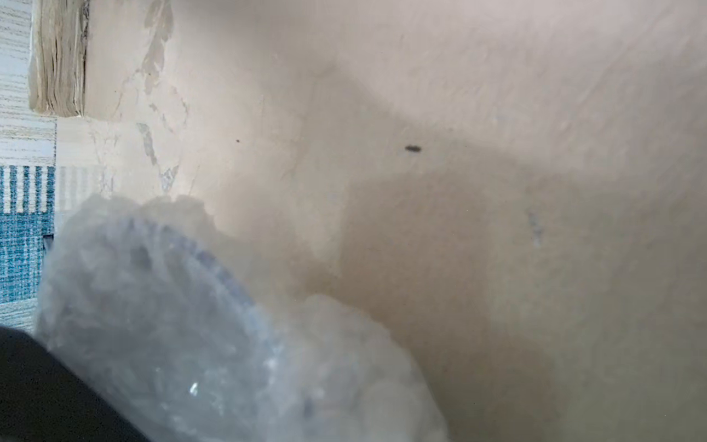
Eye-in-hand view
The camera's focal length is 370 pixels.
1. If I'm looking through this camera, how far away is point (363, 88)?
11.2 cm
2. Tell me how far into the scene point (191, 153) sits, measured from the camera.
19.6 cm
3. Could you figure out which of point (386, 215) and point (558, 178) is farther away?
point (386, 215)
